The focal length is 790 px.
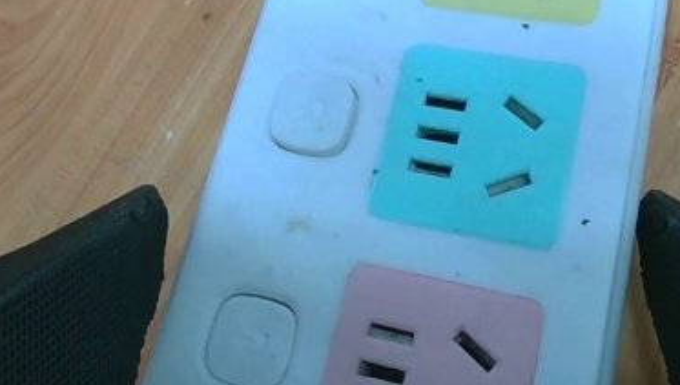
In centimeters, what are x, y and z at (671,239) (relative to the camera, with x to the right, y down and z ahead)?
(5.4, 0.8, 12.6)

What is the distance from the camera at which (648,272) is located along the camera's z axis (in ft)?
0.460

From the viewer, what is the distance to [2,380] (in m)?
0.096

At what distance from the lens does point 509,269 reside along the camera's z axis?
0.413ft

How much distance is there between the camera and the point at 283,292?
0.134 metres

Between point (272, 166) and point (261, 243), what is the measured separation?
0.54 inches

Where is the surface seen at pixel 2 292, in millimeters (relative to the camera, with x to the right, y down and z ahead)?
(-39, 11, 97)

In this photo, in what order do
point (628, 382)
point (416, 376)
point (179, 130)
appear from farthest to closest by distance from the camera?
point (179, 130) > point (628, 382) > point (416, 376)

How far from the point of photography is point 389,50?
14.2cm

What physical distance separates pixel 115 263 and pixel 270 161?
0.031 meters

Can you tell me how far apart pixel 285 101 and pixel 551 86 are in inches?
1.88

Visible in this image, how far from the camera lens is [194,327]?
0.449 ft

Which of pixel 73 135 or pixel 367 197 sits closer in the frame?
pixel 367 197

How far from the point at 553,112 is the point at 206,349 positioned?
70 millimetres

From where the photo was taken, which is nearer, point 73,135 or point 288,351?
point 288,351

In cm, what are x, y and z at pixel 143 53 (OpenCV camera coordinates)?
(-4.9, -3.5, 19.8)

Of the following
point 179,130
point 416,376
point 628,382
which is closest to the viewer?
point 416,376

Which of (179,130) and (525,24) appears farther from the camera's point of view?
(179,130)

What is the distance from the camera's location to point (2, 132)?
20.3 cm

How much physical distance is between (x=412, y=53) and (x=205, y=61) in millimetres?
70

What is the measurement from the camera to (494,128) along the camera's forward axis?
13.3cm

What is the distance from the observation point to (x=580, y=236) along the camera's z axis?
0.409 ft

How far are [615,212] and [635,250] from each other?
34mm
